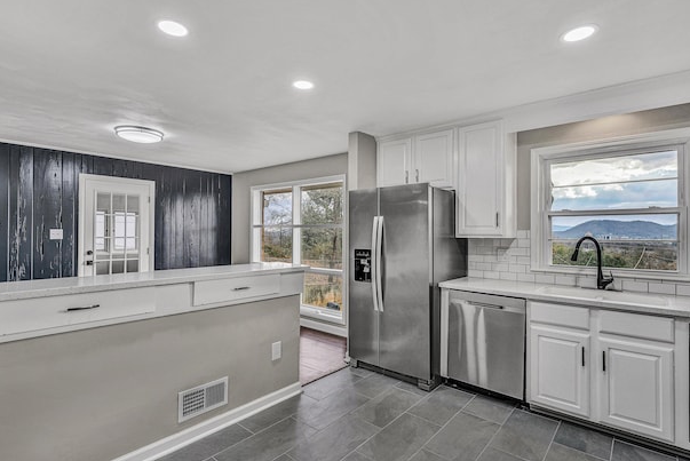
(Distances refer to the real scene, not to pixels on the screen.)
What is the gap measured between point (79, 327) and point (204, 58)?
66.3 inches

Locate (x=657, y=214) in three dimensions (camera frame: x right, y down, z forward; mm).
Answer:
(2385, -122, 2774)

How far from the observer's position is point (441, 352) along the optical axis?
3223 millimetres

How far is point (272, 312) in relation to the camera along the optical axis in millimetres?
2858

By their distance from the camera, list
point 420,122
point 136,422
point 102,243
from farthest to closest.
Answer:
point 102,243 > point 420,122 > point 136,422

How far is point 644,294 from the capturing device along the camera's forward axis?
2753 millimetres

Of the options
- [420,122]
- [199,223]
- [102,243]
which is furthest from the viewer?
[199,223]

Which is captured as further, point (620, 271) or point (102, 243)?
point (102, 243)

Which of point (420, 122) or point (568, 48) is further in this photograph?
point (420, 122)

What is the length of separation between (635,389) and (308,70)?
2958mm

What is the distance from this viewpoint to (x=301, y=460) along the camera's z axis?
2.16 metres

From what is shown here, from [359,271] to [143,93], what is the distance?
7.83ft

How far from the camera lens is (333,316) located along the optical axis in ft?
16.5

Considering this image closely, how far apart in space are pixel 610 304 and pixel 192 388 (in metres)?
2.79

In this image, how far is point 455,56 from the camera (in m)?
2.22

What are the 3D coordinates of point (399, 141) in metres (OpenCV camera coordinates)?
(0.58, -0.94, 3.82)

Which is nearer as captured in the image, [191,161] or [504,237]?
[504,237]

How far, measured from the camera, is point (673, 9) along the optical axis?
5.75 ft

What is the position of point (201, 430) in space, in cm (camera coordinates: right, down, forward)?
(-93, 131, 239)

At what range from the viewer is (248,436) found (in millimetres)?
2400

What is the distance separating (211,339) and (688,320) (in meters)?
2.99

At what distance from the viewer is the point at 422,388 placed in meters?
3.16

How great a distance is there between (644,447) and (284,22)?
3.32 metres
